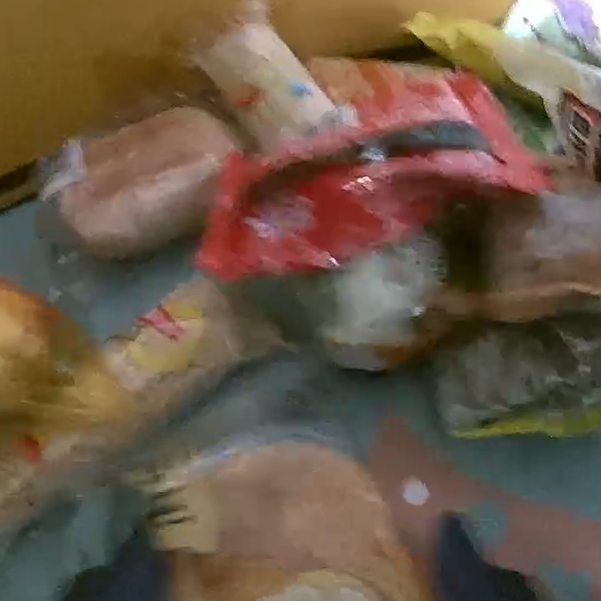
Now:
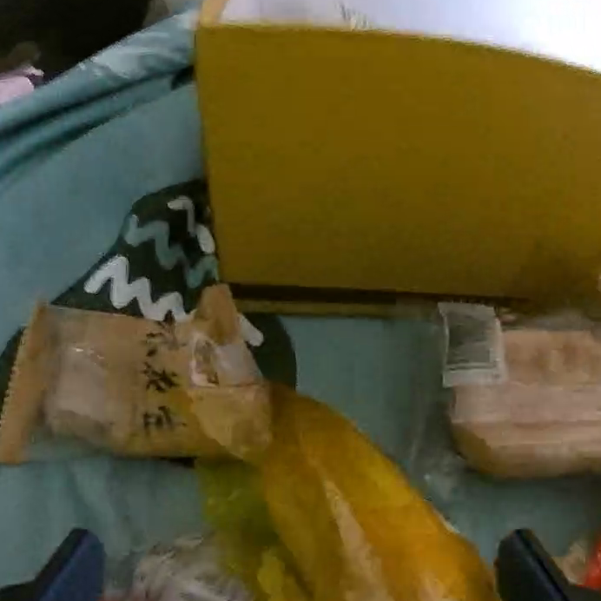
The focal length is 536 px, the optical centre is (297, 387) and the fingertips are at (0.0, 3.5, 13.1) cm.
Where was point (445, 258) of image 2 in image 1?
[47, 110]
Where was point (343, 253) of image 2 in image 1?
out of view
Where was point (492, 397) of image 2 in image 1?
[71, 190]
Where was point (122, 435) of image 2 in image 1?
out of view
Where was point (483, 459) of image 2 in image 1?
[82, 241]
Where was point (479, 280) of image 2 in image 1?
[80, 117]
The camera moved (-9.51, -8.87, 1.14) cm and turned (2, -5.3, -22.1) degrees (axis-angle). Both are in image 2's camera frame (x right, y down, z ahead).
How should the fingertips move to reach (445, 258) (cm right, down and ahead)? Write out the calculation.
In image 1: (47, 110)
Lens distortion: too large to triangulate
Depth ≈ 18.5 cm
Right of the camera ≈ 5.4 cm
Down from the camera ≈ -4.7 cm
From the fingertips = (right, down, depth) − fingertips = (5.4, -4.7, 18.5) − (0.0, 3.5, 13.1) = (5.4, -8.2, 5.4) cm
Between the fingers? no
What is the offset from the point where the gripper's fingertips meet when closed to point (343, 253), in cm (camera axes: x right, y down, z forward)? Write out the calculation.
In image 1: out of view, so can't triangulate
Depth ≈ 18.6 cm
Right of the camera ≈ 1.6 cm
Down from the camera ≈ -4.8 cm
From the fingertips = (right, down, depth) − fingertips = (1.6, -4.8, 18.6) − (0.0, 3.5, 13.1) = (1.6, -8.3, 5.5) cm
Between the fingers? no
